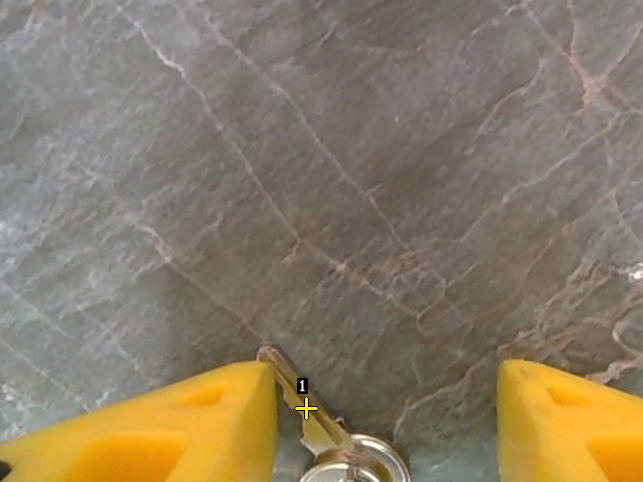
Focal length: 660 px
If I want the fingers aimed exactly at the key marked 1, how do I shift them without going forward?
left by 1.1 centimeters; down by 0.2 centimeters
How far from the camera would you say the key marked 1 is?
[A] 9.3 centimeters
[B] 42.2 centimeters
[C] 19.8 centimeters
[A]
